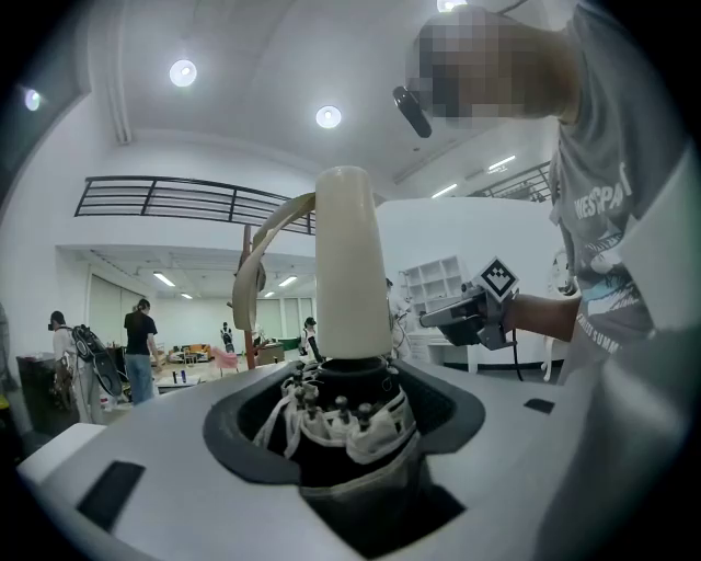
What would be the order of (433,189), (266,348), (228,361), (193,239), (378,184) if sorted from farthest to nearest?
1. (433,189)
2. (378,184)
3. (266,348)
4. (228,361)
5. (193,239)

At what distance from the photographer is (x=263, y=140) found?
2702mm

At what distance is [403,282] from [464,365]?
1791mm

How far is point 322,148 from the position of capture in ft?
11.083

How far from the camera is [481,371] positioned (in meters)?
1.919

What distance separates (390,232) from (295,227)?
2.000 metres

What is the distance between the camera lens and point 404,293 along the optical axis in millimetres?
2890

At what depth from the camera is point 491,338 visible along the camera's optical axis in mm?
222

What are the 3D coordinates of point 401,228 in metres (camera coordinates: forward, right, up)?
(3.239, 1.155, 1.077)

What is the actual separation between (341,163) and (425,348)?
4.754 metres

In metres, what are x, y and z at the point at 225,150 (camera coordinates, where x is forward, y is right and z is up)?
(2.452, -2.521, 2.720)

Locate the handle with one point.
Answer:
[248,278]

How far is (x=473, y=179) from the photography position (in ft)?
16.223

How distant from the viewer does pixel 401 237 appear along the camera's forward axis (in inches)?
126.68

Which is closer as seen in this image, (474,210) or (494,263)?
(494,263)

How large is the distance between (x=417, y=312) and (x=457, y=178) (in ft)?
20.219

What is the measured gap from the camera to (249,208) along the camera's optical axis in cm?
260.6

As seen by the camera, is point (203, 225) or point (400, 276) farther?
point (400, 276)
